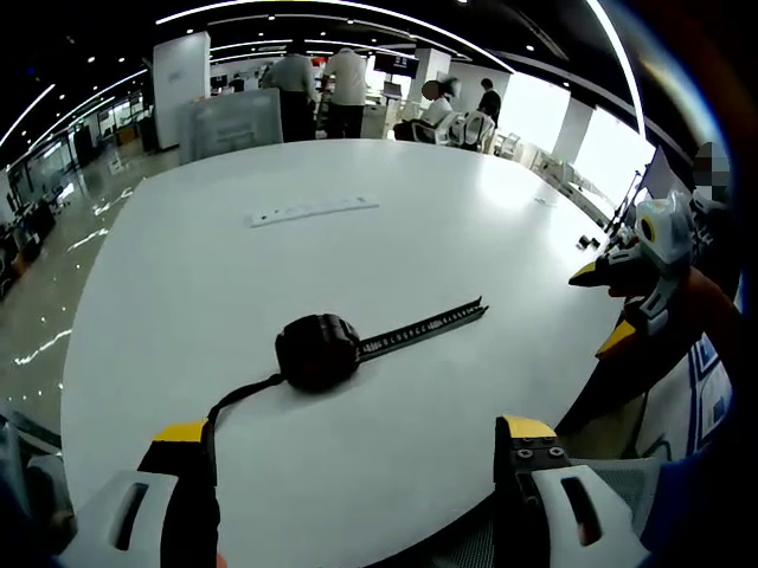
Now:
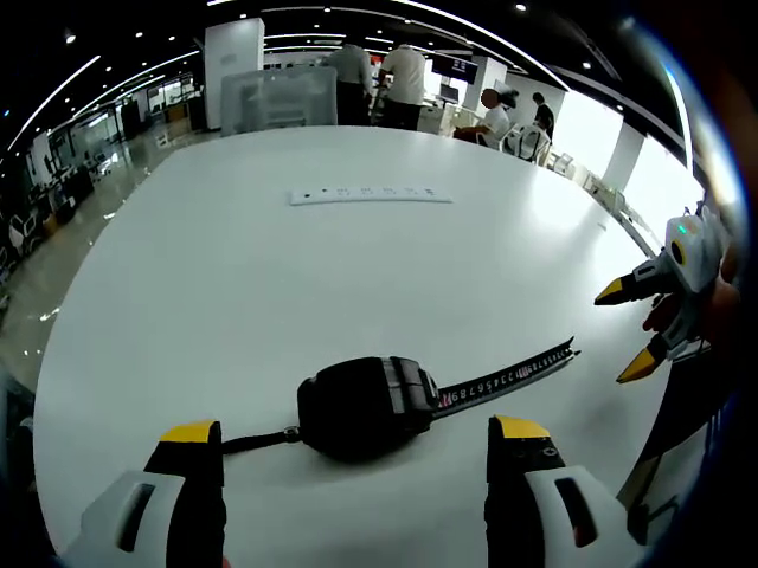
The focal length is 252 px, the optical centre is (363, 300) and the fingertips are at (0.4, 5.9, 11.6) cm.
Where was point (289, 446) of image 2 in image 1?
[274, 388]
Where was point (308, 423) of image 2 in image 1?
[286, 365]
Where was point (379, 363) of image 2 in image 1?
[318, 316]
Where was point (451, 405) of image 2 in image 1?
[376, 350]
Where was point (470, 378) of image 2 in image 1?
[388, 330]
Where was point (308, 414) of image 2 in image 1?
[285, 359]
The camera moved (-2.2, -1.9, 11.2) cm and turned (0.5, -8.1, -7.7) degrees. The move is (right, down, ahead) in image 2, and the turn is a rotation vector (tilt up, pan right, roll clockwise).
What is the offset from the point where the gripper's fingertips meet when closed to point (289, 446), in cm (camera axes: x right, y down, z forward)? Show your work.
In image 1: (274, 388)
Lens distortion: too large to triangulate
Depth by eye ≈ 16.0 cm
Right of the camera ≈ -5.6 cm
Down from the camera ≈ 11.0 cm
Offset = (right, down, depth) - fingertips = (-5.6, 11.0, 16.0) - (0.4, 5.9, 11.6) = (-6.0, 5.1, 4.4) cm
Would closing now pinch that exact spot? no
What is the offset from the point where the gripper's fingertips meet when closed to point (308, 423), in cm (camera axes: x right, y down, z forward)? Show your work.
In image 1: (286, 365)
Lens distortion: too large to triangulate
Depth by eye ≈ 12.8 cm
Right of the camera ≈ -3.1 cm
Down from the camera ≈ 7.0 cm
Offset = (right, down, depth) - fingertips = (-3.1, 7.0, 12.8) - (0.4, 5.9, 11.6) = (-3.5, 1.1, 1.2) cm
Would closing now pinch that exact spot? maybe
